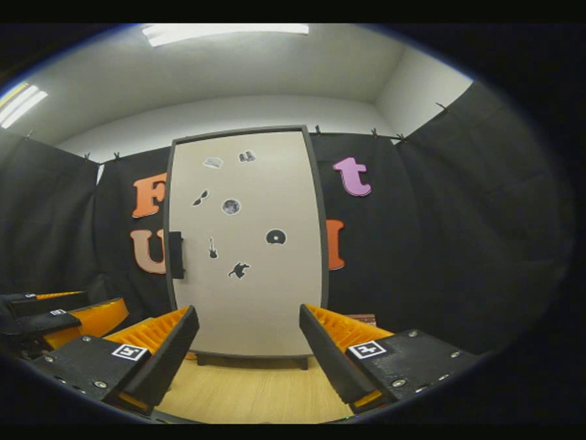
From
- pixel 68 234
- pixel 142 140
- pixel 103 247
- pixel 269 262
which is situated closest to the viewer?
pixel 269 262

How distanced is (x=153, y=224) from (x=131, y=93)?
6.629ft

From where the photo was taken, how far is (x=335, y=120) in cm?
222.2

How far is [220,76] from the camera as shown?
1.671 m

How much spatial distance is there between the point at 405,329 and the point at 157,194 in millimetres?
1960

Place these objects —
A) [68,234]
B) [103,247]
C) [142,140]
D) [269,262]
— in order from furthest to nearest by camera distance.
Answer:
1. [142,140]
2. [103,247]
3. [68,234]
4. [269,262]

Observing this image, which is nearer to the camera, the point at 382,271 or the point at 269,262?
the point at 269,262

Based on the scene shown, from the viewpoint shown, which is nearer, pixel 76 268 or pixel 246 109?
pixel 76 268

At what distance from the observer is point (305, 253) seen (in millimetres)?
577

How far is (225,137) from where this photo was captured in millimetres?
617

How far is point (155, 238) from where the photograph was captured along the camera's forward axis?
1.110 m

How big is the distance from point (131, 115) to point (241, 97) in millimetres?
1544

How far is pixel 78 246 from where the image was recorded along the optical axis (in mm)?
836

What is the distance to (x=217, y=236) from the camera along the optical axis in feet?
1.924

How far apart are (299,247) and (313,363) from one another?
1.747 feet

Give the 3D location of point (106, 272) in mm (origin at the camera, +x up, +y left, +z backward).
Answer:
(-423, 1288, -982)

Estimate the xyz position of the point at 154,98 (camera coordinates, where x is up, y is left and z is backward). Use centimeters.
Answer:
(175.2, 155.5, -169.8)

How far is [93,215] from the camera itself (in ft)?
3.323

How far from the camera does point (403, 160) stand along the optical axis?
4.178 feet

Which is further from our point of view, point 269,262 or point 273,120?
point 273,120

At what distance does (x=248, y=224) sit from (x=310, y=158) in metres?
0.296

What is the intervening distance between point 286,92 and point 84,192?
96.72 inches

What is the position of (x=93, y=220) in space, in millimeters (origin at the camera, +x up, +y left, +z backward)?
(20, 1449, -1002)
